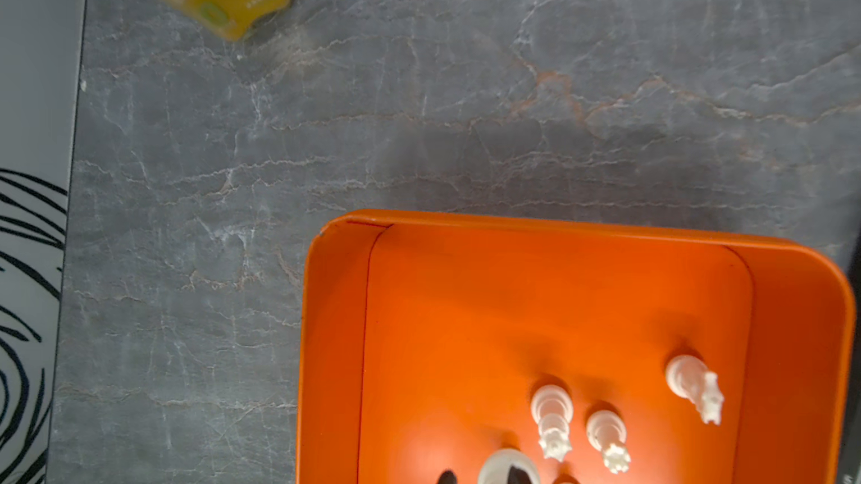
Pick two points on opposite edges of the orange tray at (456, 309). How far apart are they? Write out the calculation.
Actual size ≈ 18.4 cm
Edges: (299, 404), (839, 431)
Apparent size = sqrt((839 - 299)^2 + (431 - 404)^2) = 541 px
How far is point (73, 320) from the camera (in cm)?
22.4
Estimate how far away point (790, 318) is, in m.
0.14
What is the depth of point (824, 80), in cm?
16.5
